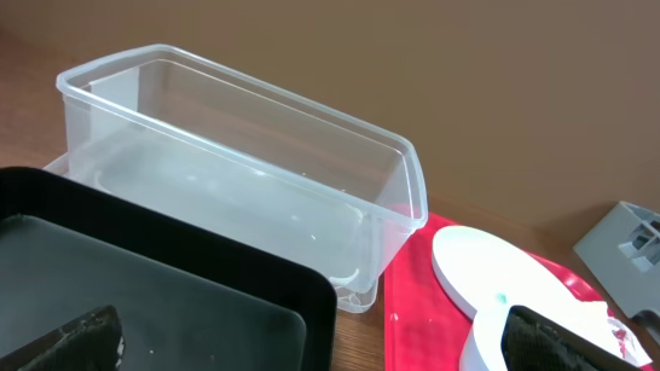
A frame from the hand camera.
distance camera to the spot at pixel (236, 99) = 18 inches
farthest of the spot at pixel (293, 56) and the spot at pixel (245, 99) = the spot at pixel (293, 56)
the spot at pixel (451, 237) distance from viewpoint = 19 inches
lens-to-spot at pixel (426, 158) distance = 25 inches
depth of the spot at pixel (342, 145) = 18 inches
